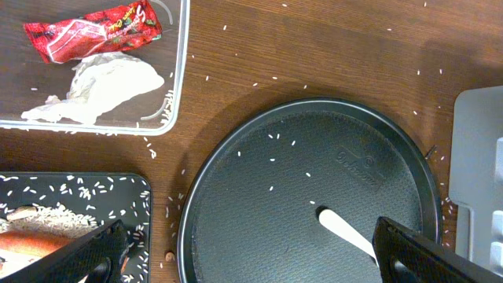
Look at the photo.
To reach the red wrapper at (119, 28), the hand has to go left.
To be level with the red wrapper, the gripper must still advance nine inches.
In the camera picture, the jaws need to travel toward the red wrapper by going up.
